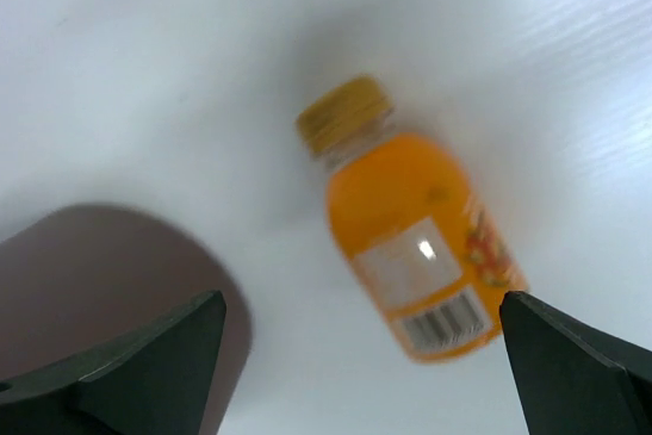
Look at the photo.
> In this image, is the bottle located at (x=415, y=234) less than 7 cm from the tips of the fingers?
Yes
